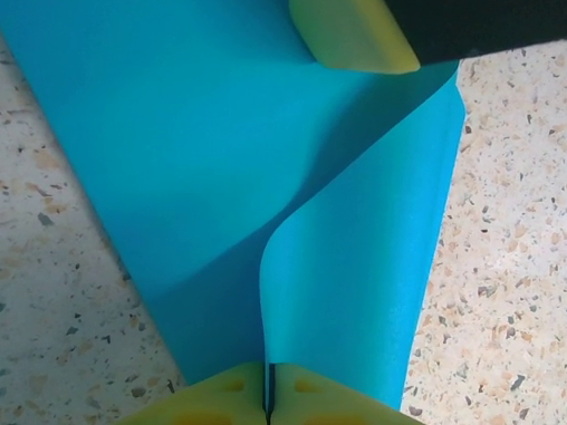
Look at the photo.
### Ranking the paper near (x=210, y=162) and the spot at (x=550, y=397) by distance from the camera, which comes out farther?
spot at (x=550, y=397)

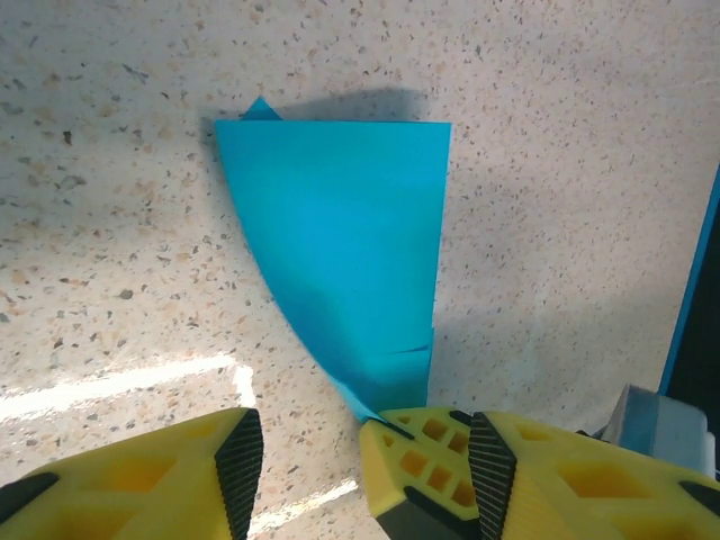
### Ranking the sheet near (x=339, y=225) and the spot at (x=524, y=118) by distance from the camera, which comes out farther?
spot at (x=524, y=118)

